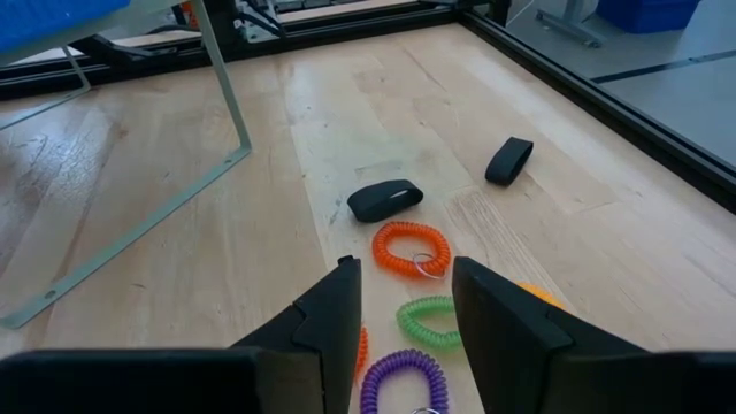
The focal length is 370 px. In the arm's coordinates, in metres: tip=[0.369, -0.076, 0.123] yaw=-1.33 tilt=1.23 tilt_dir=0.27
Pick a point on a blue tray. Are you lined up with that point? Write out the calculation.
Blue tray: pixel (31, 17)
Where the gripper would land if lowered straight down: below the picture
Offset right in the picture ≈ -0.177 m
Offset up in the picture ≈ 0.132 m
Picture right, in the arm's axes = (cos(yaw), sin(yaw)) = (cos(-1.33), sin(-1.33)) = (0.238, -0.971)
Picture up, in the arm's axes = (-sin(yaw), cos(yaw)) = (0.971, 0.238)
Move = offset right × picture right + offset up × picture up = -0.177 × (0.238, -0.971) + 0.132 × (0.971, 0.238) = (0.086, 0.203) m
Target = tip + move = (0.369, -0.076) + (0.086, 0.203) = (0.455, 0.127) m
Distance to move = √(0.086² + 0.203²) = 0.220 m
Lined up (within 0.02 m)? 0.220 ≥ 0.02, so no
